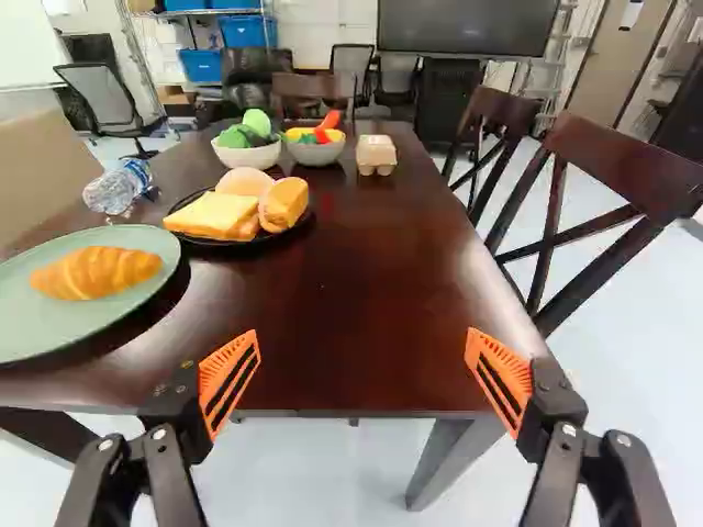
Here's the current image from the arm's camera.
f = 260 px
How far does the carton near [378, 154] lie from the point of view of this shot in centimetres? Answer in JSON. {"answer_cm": 62.0}
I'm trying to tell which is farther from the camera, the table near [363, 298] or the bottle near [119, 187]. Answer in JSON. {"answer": "bottle"}
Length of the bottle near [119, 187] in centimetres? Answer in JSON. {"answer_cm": 14.0}
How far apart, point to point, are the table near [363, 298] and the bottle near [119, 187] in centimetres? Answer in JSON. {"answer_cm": 49.5}
